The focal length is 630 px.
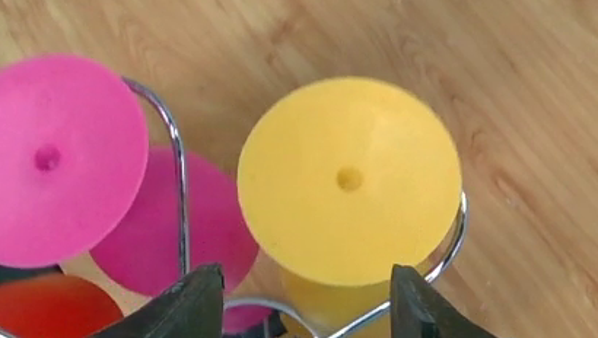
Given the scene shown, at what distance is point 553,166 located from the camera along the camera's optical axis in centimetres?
56.3

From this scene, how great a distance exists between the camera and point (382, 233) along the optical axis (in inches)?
8.13

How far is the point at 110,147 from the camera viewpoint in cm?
21.4

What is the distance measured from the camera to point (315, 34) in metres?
0.598

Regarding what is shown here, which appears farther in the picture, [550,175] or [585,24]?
[585,24]

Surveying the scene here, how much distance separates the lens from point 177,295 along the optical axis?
114 millimetres

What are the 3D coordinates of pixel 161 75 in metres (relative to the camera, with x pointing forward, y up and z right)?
(0.586, 0.086, -0.125)

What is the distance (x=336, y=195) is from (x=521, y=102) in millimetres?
425

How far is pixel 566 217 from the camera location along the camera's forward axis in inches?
21.64

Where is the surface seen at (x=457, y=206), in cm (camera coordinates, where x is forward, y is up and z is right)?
(21.0, -1.3, 5.4)

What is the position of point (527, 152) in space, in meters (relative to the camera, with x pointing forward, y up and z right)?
(0.567, 0.015, 0.210)

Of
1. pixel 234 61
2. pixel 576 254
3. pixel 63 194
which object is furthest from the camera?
pixel 234 61

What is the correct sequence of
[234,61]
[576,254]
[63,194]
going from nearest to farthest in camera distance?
[63,194], [576,254], [234,61]

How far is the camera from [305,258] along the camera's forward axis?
0.666 ft

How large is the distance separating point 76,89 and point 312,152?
0.275 feet

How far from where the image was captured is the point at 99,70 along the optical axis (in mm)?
221

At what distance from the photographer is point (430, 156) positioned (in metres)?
0.214

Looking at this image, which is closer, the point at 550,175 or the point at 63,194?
the point at 63,194

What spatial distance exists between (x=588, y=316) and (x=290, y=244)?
42.2cm

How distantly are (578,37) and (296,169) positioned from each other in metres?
0.491

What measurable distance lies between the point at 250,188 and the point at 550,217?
419 mm

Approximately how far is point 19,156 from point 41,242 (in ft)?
0.101
